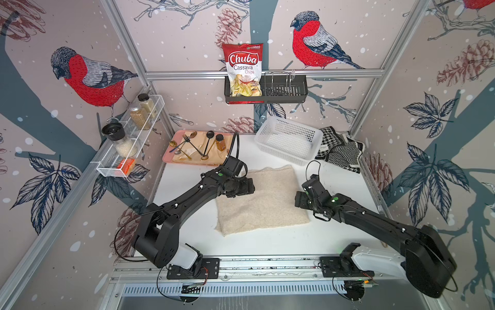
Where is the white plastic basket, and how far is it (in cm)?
(288, 141), 118.9 cm
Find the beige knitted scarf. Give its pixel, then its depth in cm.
(271, 203), 89.9 cm
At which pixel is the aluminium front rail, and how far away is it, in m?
(154, 267), 0.430 m
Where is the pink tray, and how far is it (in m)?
(193, 147), 1.155 m
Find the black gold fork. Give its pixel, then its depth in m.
(185, 138), 1.196 m
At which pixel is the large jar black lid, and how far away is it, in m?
(124, 148), 0.685 m
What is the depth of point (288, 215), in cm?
87.0
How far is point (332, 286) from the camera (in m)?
0.70
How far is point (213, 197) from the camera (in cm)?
58.3
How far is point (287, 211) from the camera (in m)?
0.88
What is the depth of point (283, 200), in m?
0.92
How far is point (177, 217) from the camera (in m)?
0.45
